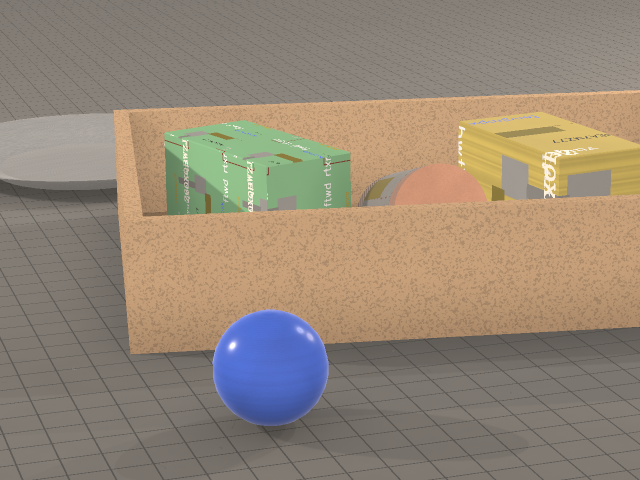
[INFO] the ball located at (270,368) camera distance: 33.8 inches
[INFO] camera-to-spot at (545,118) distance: 47.6 inches
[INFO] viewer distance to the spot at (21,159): 56.3 inches
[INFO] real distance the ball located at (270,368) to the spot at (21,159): 24.5 inches
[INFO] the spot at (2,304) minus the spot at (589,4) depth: -44.2 inches
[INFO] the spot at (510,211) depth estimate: 39.4 inches
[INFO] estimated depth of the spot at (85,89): 67.9 inches
